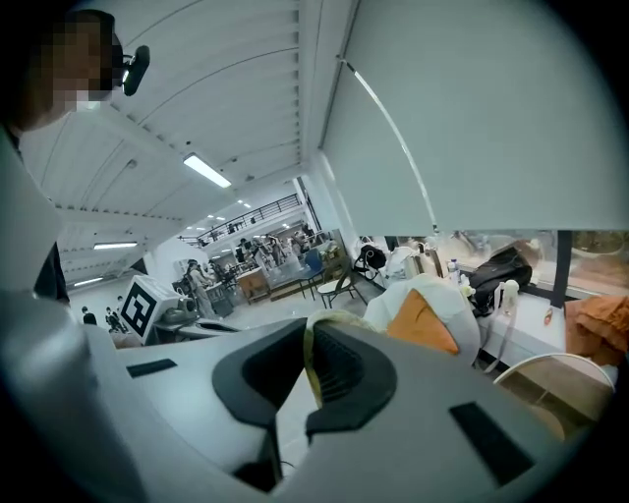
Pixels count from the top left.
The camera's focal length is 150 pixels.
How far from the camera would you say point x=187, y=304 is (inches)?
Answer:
7.0 inches
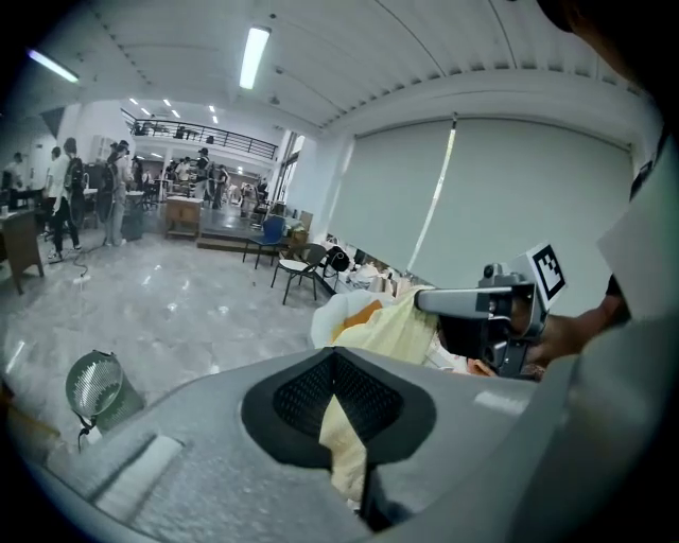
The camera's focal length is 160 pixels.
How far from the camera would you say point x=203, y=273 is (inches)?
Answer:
67.0 inches
